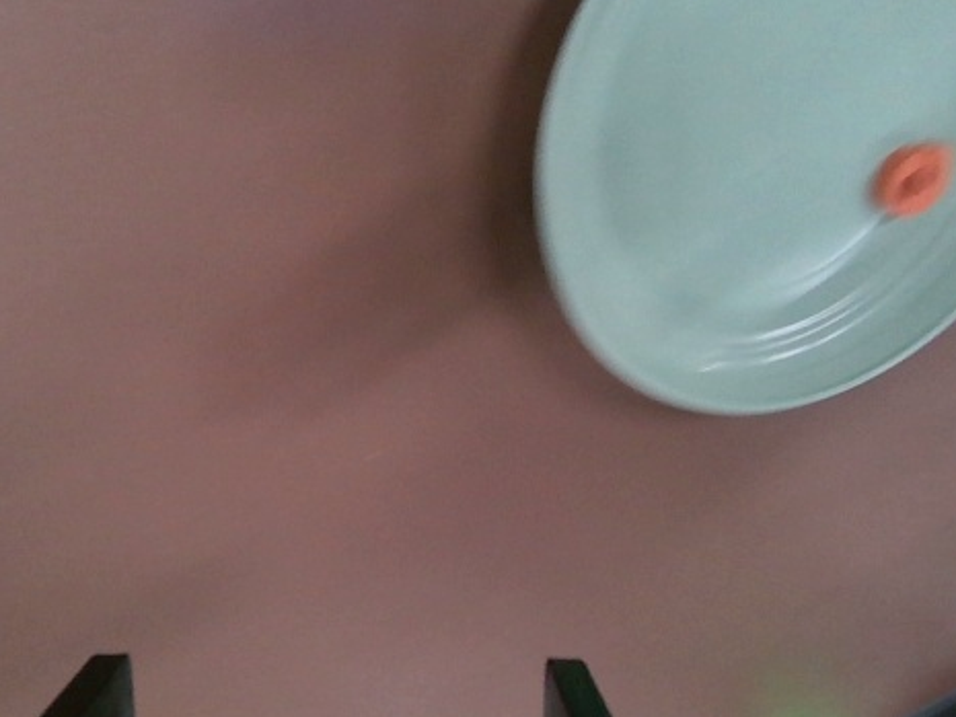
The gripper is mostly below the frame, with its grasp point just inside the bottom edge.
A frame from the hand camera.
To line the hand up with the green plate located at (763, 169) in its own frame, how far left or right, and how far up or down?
Move 5.6in right and 4.9in up.
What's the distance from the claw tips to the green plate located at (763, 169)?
9.0in, roughly.
